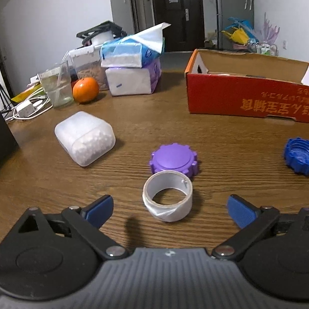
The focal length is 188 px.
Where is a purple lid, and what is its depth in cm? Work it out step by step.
Position in the image: (173, 162)
Opposite edges: (151, 156), (197, 162)
Size in the image = sqrt((197 - 151)^2 + (162 - 156)^2) = 46 px
True size: about 5.1 cm
Depth = focal length * true size / size in the image = 188 * 5.1 / 46 = 20.8 cm
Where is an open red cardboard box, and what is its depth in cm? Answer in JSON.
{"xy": [267, 96], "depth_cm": 25.6}
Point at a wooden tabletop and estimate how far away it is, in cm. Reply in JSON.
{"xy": [222, 143], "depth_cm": 24.4}
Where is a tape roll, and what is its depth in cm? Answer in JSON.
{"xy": [167, 200], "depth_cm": 18.5}
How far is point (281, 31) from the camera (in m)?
1.33
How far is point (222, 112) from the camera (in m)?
0.29
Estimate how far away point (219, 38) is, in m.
2.47
